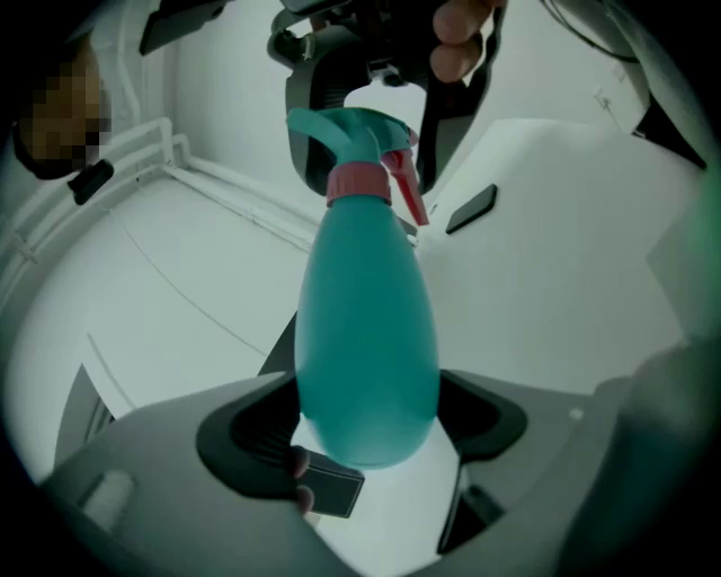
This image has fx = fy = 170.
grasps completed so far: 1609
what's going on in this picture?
a teal spray bottle with a pink collar and trigger is held between black gripper jaws, with a white surface, a dark phone-like object and white pipes along the wall behind it.
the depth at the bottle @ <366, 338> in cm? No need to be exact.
approximately 7 cm
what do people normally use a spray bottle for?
it's normally used to spray a mist of water or another liquid, like for plants or cleaning.
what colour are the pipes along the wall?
the pipes are white.
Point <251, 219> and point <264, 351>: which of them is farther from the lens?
point <251, 219>
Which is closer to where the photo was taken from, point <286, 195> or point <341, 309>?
point <341, 309>
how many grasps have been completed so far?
1609 grasps have been completed so far.
